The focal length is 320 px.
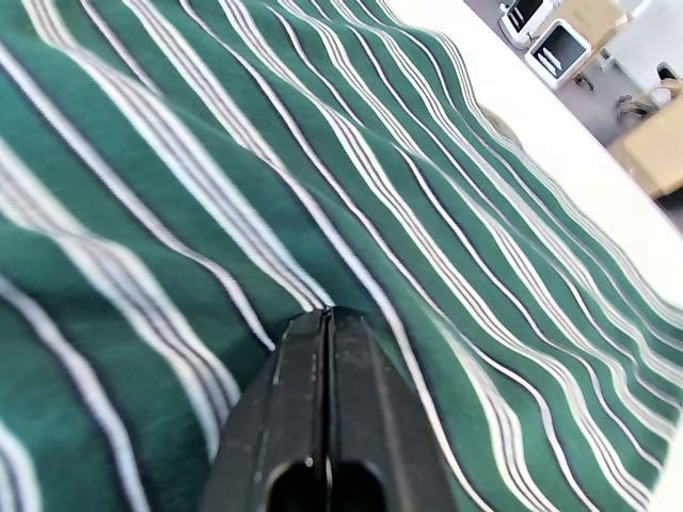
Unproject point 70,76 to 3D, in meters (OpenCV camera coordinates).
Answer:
(-0.076, -0.057, 0.091)

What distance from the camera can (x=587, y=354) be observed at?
15.0 cm

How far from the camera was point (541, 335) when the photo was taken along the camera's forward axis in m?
0.140

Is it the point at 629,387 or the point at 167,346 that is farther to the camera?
the point at 629,387

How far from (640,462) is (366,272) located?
0.147 meters

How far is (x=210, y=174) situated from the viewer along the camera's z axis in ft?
0.313

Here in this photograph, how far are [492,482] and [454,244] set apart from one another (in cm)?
8.4

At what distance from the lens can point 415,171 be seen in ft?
0.449

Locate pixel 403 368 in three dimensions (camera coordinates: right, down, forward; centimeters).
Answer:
(1.9, 2.6, 9.4)

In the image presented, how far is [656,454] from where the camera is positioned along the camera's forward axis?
0.138m

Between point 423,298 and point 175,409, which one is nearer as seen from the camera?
point 175,409

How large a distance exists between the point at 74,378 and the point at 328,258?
6.9 cm

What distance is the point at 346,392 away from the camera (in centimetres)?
6.2

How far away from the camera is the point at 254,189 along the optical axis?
0.099m

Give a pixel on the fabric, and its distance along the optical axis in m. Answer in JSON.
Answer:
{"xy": [339, 280], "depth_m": 0.101}

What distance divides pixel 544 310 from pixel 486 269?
0.037 metres

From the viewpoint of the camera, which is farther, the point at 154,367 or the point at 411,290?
the point at 411,290

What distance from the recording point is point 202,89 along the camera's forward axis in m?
0.113
